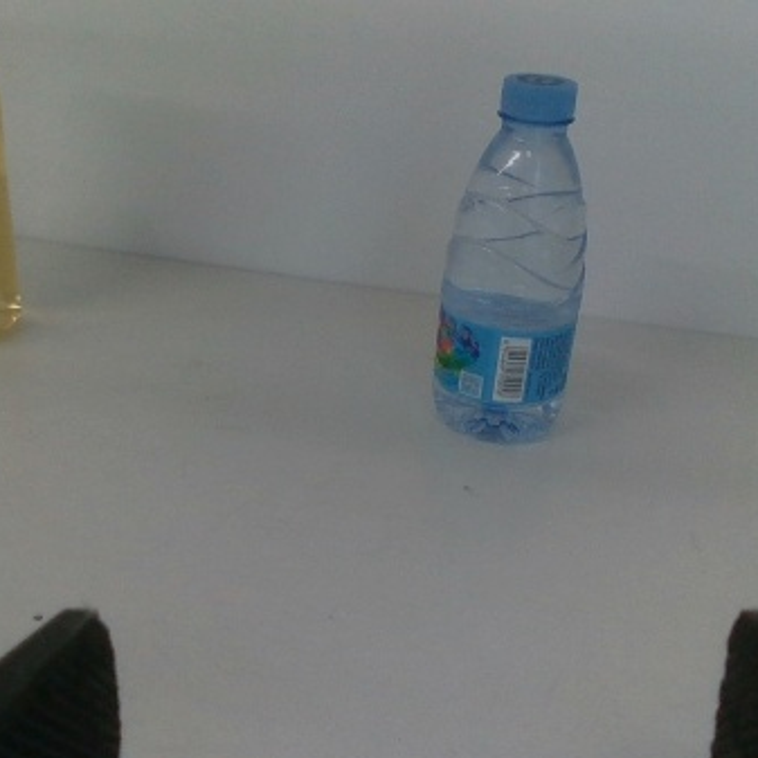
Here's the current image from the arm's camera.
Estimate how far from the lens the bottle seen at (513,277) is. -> 45.4 cm.
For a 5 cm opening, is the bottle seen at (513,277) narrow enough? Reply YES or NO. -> NO.
